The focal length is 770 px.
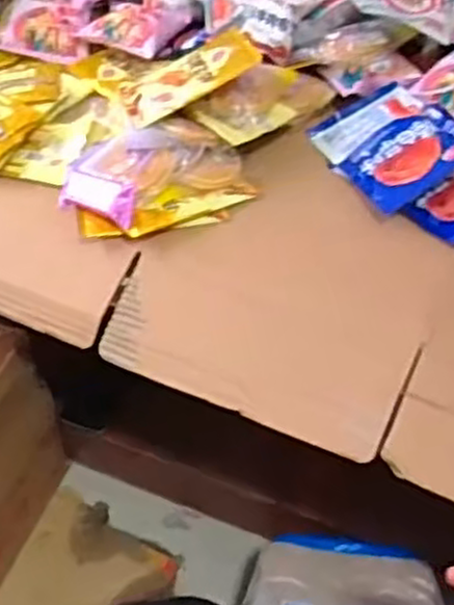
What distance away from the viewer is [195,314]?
74.6cm

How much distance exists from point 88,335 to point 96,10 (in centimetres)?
52.6

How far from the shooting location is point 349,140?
847 mm

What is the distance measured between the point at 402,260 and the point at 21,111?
1.528ft

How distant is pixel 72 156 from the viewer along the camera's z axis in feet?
2.79

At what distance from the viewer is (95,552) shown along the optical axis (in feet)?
3.42

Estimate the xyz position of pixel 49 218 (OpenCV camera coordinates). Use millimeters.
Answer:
(-189, -89, 800)

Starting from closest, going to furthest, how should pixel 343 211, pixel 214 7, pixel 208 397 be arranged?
pixel 208 397 < pixel 343 211 < pixel 214 7

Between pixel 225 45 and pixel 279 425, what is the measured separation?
1.443ft

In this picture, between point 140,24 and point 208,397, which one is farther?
point 140,24

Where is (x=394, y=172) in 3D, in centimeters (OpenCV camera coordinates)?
(16.5, -13.1, 78.5)

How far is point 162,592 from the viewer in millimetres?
1025

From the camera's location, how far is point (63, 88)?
942mm

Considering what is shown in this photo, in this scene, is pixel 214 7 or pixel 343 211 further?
pixel 214 7

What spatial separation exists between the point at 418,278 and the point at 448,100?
222 millimetres

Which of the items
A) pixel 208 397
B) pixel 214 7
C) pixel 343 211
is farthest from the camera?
pixel 214 7

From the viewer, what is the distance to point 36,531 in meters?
1.06

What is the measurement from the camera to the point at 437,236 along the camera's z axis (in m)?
0.78

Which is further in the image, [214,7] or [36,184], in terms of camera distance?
[214,7]

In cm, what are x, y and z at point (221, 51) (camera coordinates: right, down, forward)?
(-0.7, -27.9, 85.0)

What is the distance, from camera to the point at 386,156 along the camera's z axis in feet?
2.64

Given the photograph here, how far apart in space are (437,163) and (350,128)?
11.5 cm

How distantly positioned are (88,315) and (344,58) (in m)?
0.41
